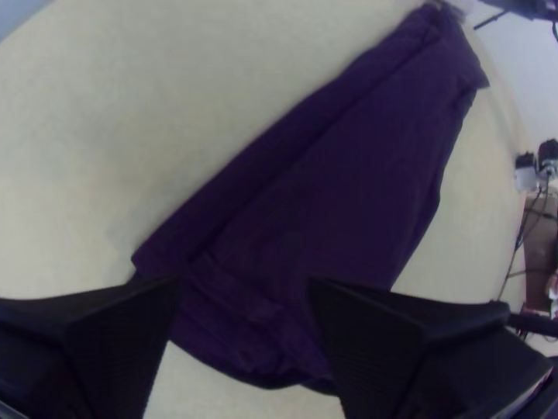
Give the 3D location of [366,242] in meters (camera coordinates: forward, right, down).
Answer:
(0.226, 0.077, 0.028)

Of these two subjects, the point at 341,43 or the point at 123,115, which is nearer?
the point at 123,115

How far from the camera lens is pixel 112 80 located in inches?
6.53

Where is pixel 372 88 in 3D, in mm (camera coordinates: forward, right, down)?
(235, 95, -118)

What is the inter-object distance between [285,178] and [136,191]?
108 mm

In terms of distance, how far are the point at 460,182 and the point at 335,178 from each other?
0.237m

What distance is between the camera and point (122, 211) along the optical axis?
0.545ft

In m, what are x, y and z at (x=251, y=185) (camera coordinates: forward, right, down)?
(0.186, -0.019, -0.017)

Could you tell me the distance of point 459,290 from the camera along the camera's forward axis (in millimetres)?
305

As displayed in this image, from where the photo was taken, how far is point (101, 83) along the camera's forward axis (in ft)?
0.532

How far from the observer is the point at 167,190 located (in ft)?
0.589

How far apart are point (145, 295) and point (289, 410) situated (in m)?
0.221

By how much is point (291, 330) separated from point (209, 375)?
3.01 inches

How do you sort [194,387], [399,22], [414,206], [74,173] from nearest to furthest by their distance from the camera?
1. [74,173]
2. [194,387]
3. [414,206]
4. [399,22]

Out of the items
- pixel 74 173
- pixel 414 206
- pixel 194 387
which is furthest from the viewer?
pixel 414 206

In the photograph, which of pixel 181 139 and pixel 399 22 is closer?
pixel 181 139

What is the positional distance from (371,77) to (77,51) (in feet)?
0.916

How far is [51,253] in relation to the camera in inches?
5.62

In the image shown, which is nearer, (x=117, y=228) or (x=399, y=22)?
(x=117, y=228)

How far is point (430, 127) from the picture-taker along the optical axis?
0.262 meters

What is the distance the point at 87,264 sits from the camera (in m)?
0.154

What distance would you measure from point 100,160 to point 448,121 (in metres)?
0.382

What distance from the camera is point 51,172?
14.5cm
